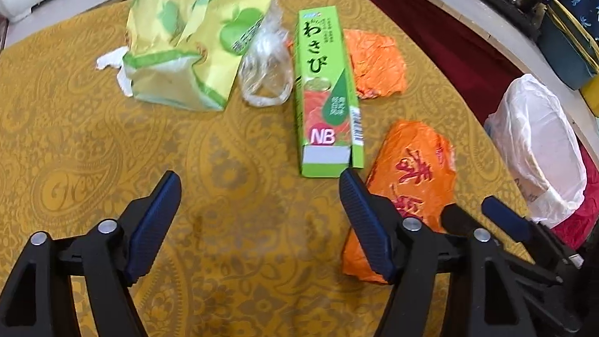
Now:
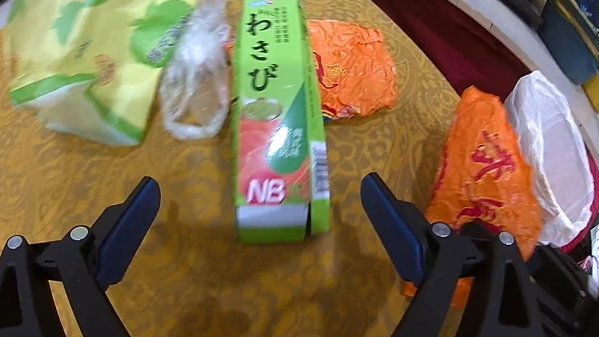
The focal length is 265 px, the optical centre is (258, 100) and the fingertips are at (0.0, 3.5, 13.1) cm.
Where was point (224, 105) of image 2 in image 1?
[290, 82]
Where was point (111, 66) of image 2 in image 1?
[204, 51]
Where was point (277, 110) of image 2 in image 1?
[328, 85]
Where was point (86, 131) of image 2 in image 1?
[178, 99]
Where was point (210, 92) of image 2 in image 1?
[278, 74]
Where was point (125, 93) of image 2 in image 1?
[214, 72]
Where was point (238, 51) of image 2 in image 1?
[298, 47]
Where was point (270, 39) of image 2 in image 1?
[321, 39]
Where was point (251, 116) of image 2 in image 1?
[311, 88]
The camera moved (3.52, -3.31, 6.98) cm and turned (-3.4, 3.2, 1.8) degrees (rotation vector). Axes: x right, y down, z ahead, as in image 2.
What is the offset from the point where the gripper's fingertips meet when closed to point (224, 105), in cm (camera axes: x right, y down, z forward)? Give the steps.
In image 1: (290, 82)
Lens distortion: small
With the camera's turn undone = (290, 82) rotated by (3.4, -3.2, -1.8) degrees = (274, 65)
Parallax in x = 274 − 224 = 50 px
Pixels from centre = 274 − 258 = 16 px
Depth = (focal length × move right − pixels from centre × move ahead) / parallax = (265 × 3.52 − 16 × 6.98) / 50 = (932.8 − 111.68) / 50 = 821.12 / 50 = 16.4 cm
Right of the camera = (x − centre x) × depth / focal length = (224 − 258) × 16.4 / 265 = -2.1 cm
Down from the camera = (y − centre y) × depth / focal length = (105 − 100) × 16.4 / 265 = 0.3 cm
From the fingertips = (right, down, depth) − fingertips = (-2.1, 0.3, 16.4) − (0.0, 3.5, 13.1) = (-2.1, -3.2, 3.3) cm
Between the fingers? no
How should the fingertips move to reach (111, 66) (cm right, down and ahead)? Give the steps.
In image 1: (204, 51)
Lens distortion: too large to triangulate
Depth by eye ≈ 15.3 cm
Right of the camera ≈ -9.6 cm
Down from the camera ≈ -2.2 cm
From the fingertips = (right, down, depth) − fingertips = (-9.6, -2.2, 15.3) − (0.0, 3.5, 13.1) = (-9.6, -5.7, 2.2) cm
Between the fingers? no
